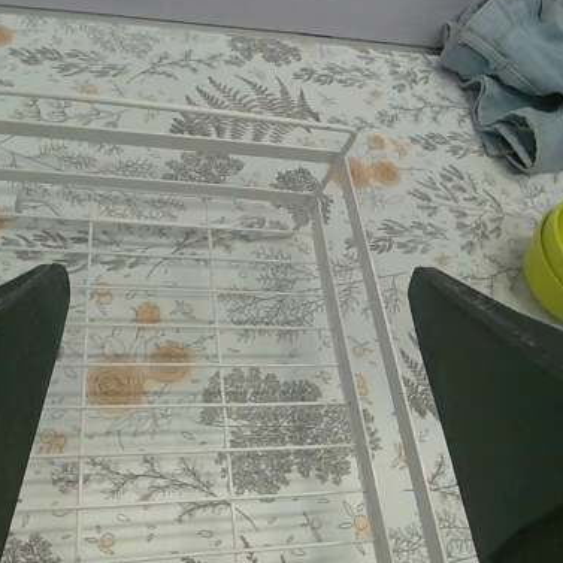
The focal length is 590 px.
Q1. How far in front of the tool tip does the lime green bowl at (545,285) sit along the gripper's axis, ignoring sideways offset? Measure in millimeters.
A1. 184 millimeters

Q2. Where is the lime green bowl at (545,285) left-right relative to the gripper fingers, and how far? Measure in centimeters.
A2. 25.5 centimeters right

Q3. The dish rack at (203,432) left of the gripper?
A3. yes

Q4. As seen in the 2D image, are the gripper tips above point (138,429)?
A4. yes

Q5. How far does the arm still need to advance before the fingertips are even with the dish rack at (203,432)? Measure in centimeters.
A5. 5.4 centimeters

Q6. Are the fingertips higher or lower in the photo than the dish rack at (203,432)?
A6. higher

